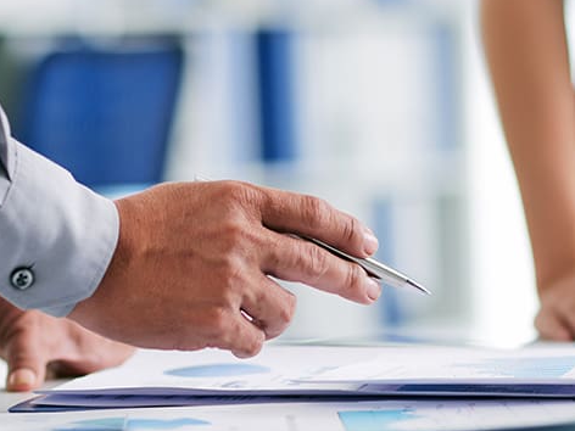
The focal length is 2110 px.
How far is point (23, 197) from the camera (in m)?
1.05
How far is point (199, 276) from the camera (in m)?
1.03
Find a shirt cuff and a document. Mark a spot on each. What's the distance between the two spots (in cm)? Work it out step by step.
Shirt cuff: pixel (44, 238), depth ≈ 103.2 cm
Document: pixel (400, 375), depth ≈ 102.7 cm
Offset across the image ≈ 18.6 cm
Depth offset = 103.2 - 102.7 = 0.5 cm
Straight-line distance = √(offset across the image² + depth offset²) = √(18.6² + 0.5²) = 18.6 cm
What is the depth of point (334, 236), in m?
1.05
